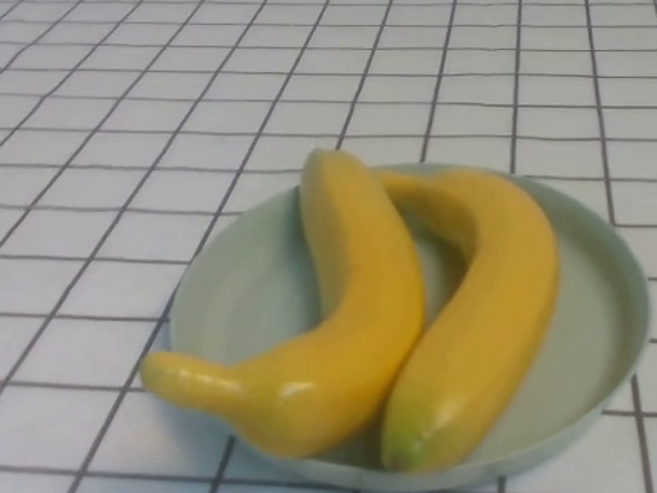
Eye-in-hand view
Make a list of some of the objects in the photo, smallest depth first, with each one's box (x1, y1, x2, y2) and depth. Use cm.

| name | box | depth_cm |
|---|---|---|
| yellow banana | [141, 150, 425, 458] | 29.2 |
| yellow banana | [379, 168, 560, 471] | 30.7 |
| light green plate | [170, 177, 650, 492] | 41.0 |

